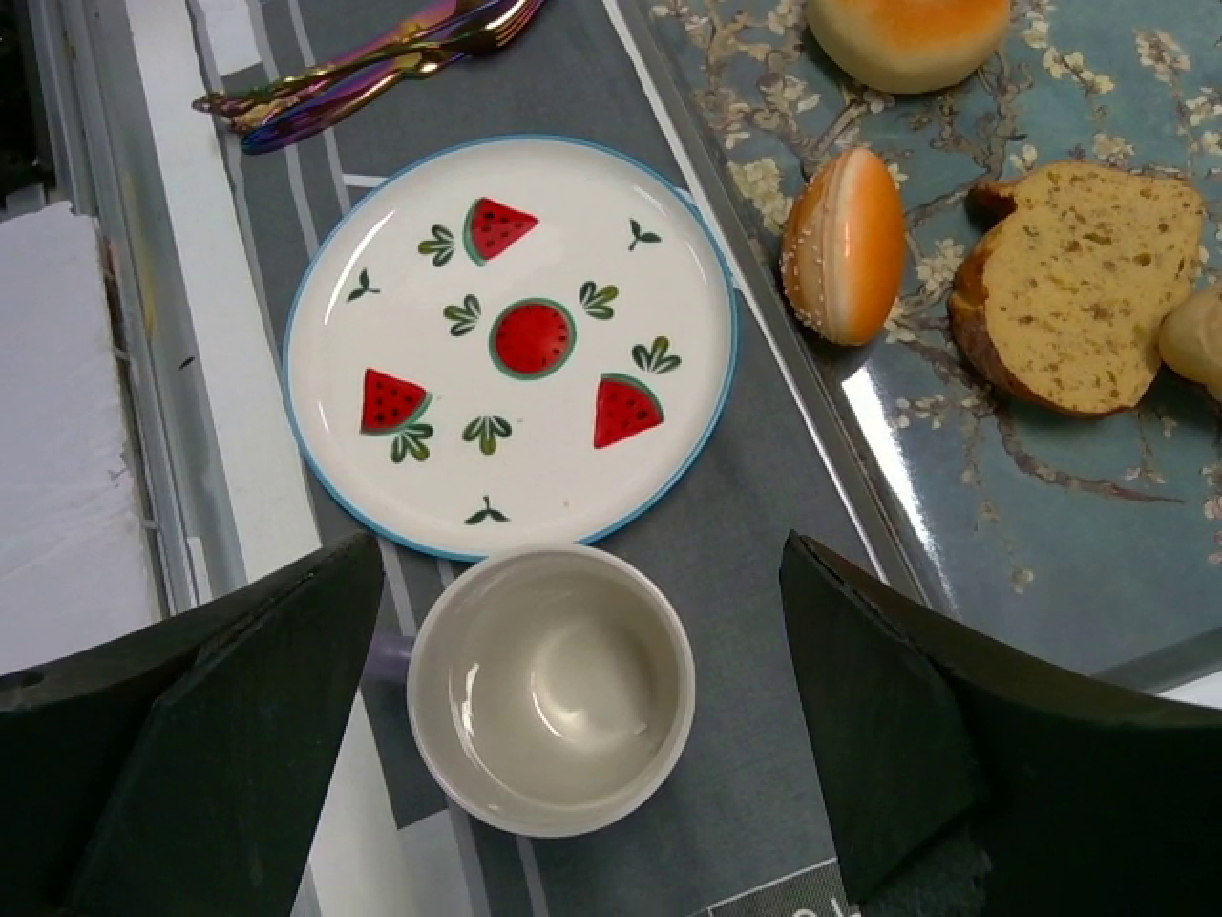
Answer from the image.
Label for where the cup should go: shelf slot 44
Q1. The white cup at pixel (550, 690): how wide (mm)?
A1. roughly 81 mm

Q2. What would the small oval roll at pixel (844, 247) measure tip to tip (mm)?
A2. roughly 79 mm

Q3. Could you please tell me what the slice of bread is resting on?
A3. The slice of bread is on a blue-green tray.

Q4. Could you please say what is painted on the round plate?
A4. The plate is painted with red watermelon pieces and small green leaves.

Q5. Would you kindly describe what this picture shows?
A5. A gripper is positioned around a white cup beside a decorated plate, with shiny metallic cutlery above and a tray of bread items to the right.

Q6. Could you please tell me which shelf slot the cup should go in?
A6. Shelf slot 44

